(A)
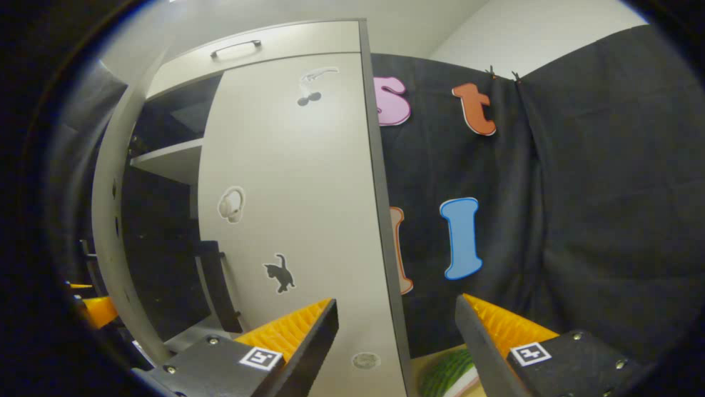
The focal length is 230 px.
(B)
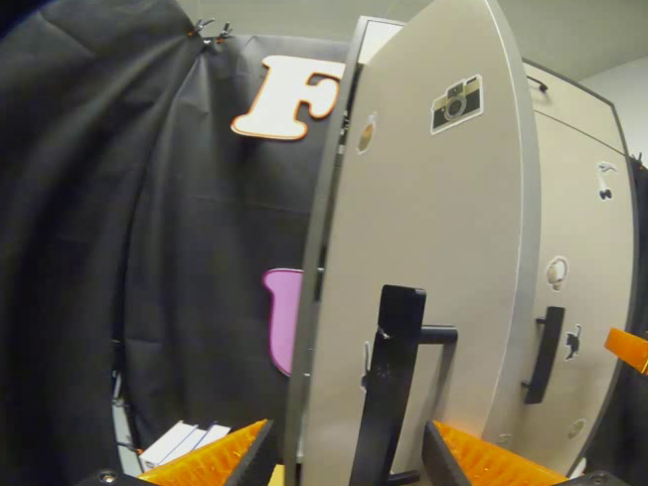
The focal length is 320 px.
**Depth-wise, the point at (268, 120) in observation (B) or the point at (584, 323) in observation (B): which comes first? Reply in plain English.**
The nearer one is the point at (584, 323) in observation (B).

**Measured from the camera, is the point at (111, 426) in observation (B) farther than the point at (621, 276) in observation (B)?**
Yes.

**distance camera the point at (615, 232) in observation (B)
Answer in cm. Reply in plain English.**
That's 33.3 cm.

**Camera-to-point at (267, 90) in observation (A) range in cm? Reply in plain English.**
Estimated at 30.2 cm.

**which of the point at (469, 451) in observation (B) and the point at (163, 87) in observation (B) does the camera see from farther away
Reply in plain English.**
The point at (163, 87) in observation (B) lies farther out.

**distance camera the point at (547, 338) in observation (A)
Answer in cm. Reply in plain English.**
The depth is 5.7 cm.

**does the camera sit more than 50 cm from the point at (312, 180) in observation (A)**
No.

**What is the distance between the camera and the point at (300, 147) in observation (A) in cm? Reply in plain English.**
Roughly 29.1 cm.

